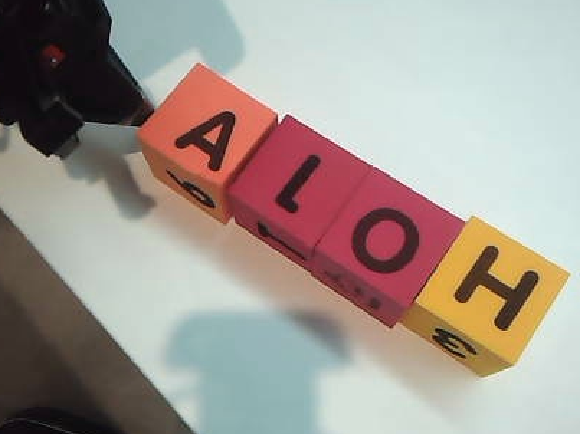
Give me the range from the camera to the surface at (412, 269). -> 29.5 centimeters or so.
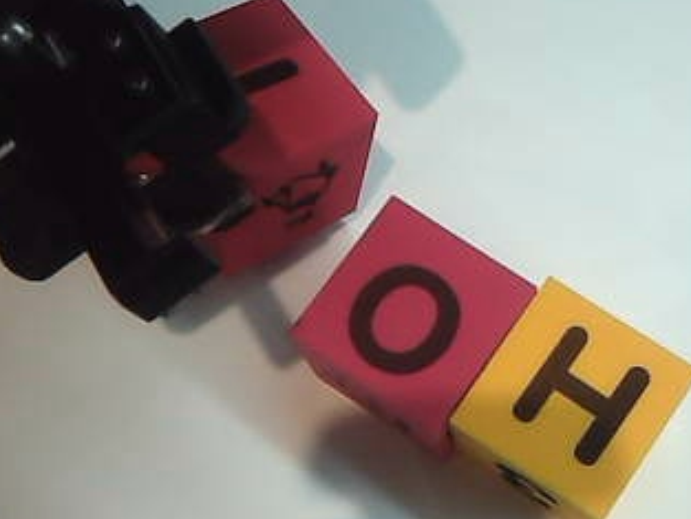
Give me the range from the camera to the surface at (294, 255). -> 34.3 centimeters or so.
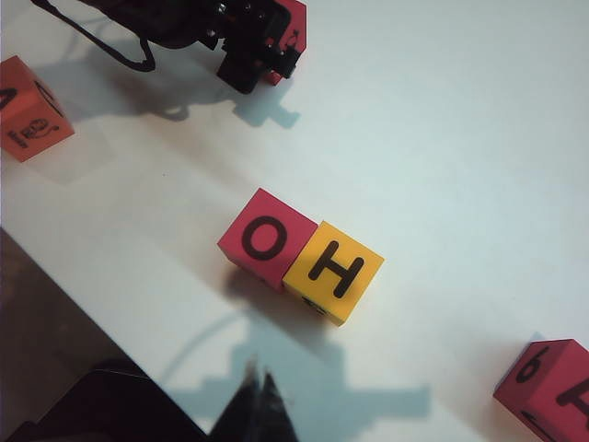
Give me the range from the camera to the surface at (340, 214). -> 34.3 centimeters or so.
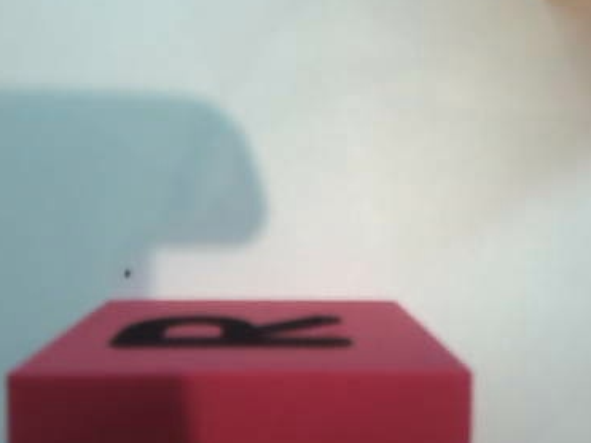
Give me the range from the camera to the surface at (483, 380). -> 13.2 centimeters or so.
